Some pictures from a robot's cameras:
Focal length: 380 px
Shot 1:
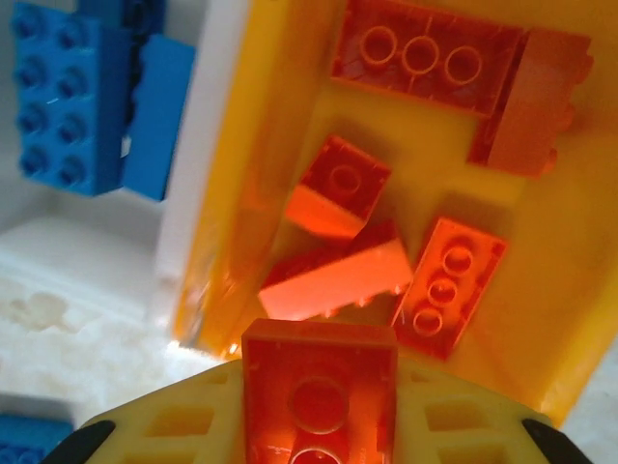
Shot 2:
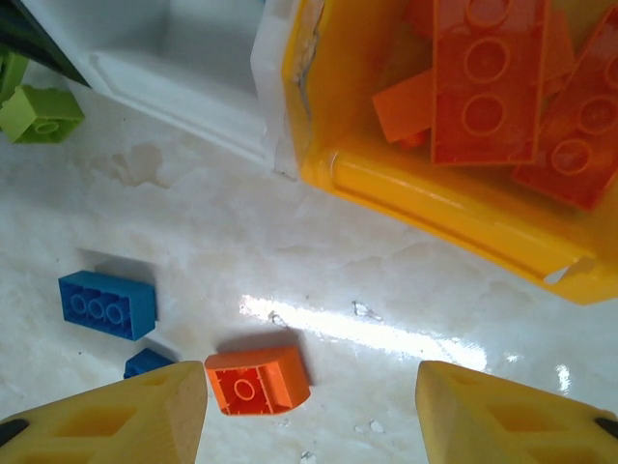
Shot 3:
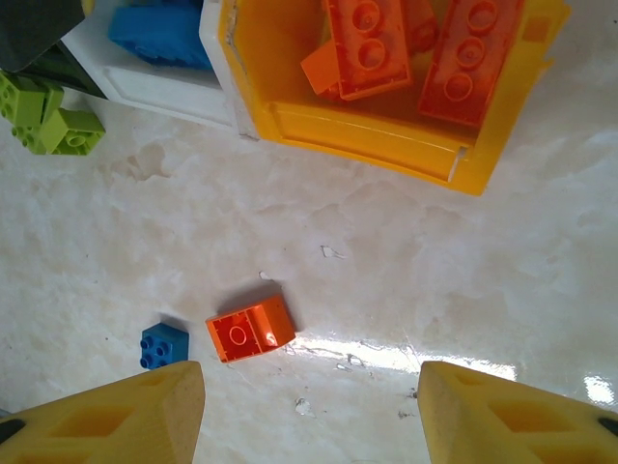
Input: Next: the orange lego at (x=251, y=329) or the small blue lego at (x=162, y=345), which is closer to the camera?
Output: The orange lego
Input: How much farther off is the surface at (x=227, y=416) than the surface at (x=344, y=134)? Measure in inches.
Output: Approx. 4.6 inches
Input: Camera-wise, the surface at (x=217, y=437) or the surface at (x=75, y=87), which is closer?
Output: The surface at (x=75, y=87)
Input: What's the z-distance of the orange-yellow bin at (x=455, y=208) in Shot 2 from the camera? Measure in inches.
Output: Approx. 5.3 inches
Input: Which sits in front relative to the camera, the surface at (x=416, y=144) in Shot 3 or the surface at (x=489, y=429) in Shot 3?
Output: The surface at (x=489, y=429) in Shot 3
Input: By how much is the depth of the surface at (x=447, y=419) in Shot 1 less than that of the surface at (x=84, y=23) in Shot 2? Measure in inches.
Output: 3.8 inches
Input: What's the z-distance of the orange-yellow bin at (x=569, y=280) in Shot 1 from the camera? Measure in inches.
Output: Approx. 4.6 inches
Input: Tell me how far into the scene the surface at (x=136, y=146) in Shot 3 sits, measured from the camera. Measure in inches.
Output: Approx. 11.6 inches
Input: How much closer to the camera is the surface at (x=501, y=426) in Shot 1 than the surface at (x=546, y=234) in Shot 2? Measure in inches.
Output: 2.5 inches
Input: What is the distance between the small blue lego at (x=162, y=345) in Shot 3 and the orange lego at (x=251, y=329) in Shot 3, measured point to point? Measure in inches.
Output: Approx. 3.5 inches
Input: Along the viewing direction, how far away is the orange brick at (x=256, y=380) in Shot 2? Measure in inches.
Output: Approx. 8.5 inches
